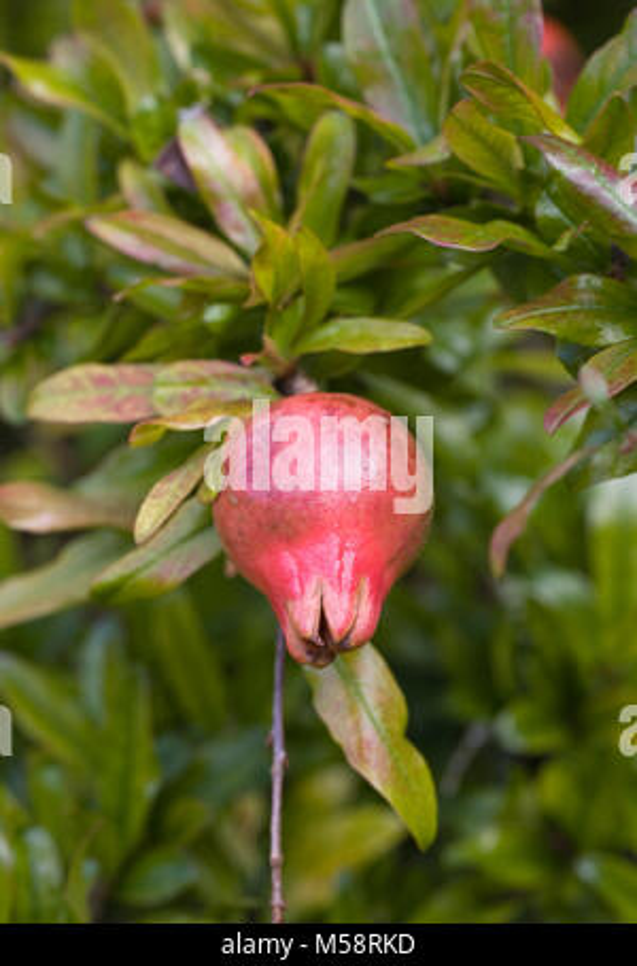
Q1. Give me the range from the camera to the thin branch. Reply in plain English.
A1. Maybe 51.5 cm.

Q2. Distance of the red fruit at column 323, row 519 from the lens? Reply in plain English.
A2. It's 49.6 cm away.

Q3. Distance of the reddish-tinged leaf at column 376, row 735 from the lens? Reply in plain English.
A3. It's about 53.4 cm away.

